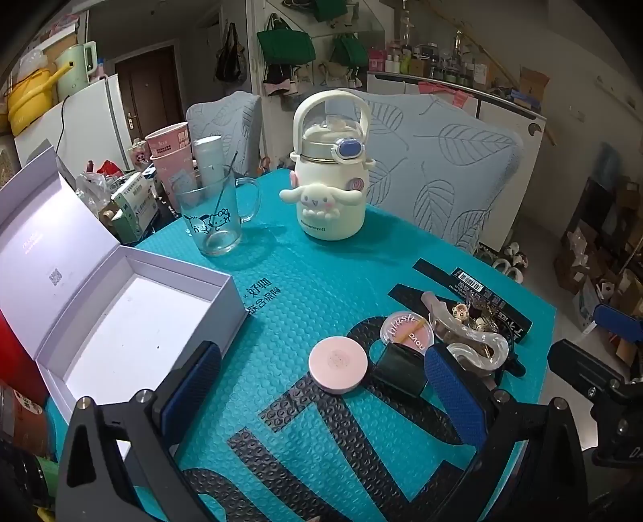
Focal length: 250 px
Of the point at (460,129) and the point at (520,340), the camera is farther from the point at (460,129).
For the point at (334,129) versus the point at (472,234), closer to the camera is the point at (334,129).
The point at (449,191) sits 38.9 cm from the camera.
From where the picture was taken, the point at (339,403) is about 19.1 cm away.
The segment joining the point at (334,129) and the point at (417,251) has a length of 19.7 cm.
